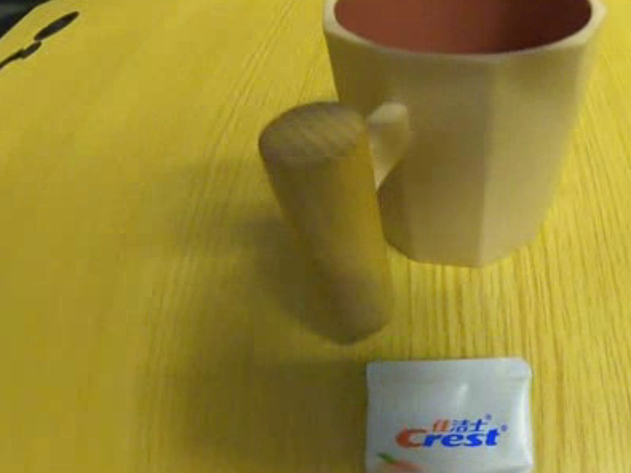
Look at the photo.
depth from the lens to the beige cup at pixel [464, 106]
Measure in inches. Approx. 4.6in
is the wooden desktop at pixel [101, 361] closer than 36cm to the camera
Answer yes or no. Yes
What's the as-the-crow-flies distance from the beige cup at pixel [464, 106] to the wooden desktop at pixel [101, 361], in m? Approx. 0.176m
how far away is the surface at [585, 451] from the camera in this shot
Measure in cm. Approx. 13.2cm
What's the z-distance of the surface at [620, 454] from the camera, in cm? Approx. 12.7cm
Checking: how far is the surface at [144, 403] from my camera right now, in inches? Approx. 7.2in
